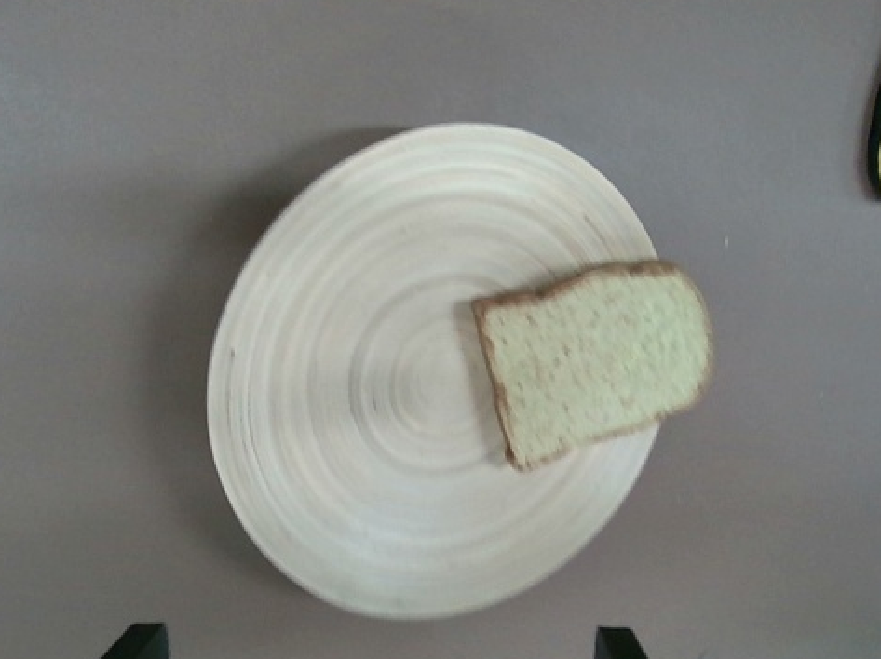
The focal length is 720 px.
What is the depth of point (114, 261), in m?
0.379
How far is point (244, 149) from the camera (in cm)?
38.9
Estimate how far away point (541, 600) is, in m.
0.567
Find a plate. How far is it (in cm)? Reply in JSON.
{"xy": [365, 410], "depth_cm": 44.6}
